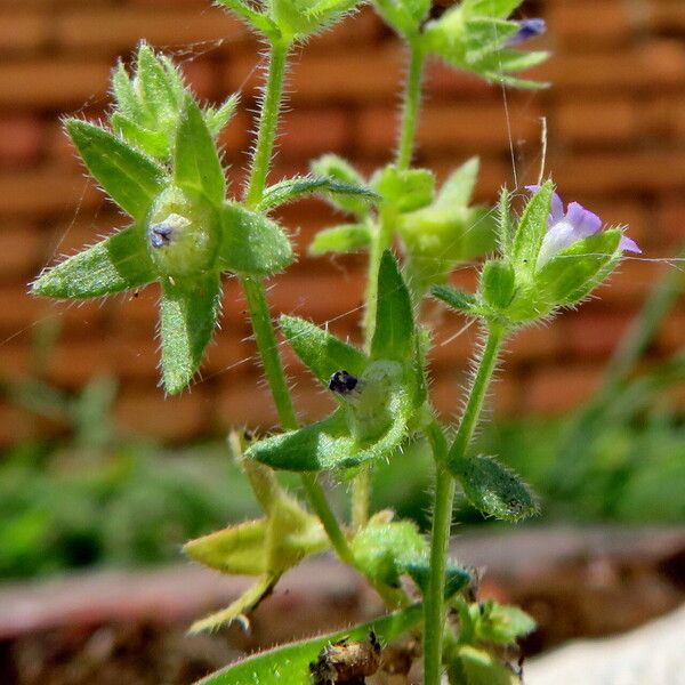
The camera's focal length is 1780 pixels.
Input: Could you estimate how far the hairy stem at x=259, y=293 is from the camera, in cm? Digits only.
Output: 13.3
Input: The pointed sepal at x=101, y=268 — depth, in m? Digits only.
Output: 0.132
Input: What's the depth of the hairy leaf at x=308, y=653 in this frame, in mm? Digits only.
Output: 141
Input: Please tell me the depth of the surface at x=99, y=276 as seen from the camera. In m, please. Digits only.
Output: 0.132
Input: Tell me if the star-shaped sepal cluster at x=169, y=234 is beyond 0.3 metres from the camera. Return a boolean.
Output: false
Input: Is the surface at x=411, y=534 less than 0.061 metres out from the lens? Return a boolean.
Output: false
